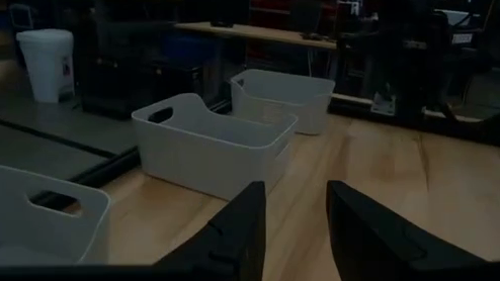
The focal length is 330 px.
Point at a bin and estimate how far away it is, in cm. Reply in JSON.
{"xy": [46, 43], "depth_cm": 275.3}
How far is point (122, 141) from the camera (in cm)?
238.4
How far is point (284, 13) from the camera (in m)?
3.70
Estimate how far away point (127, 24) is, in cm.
325.5
